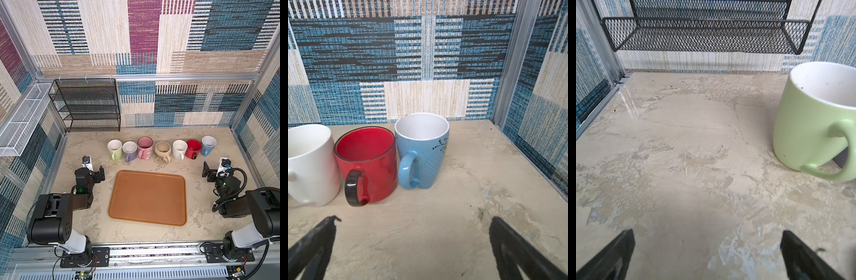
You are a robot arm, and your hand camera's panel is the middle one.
Does reaching the red mug at (x=368, y=165) mean moving the hand left or right? Answer: left
How far ahead along the tool axis is the red mug at (x=368, y=165) from the TCP? Answer: roughly 4.1 inches
How far must the fingertips go to be at the blue mug at (x=424, y=150)? Answer: roughly 4.8 inches
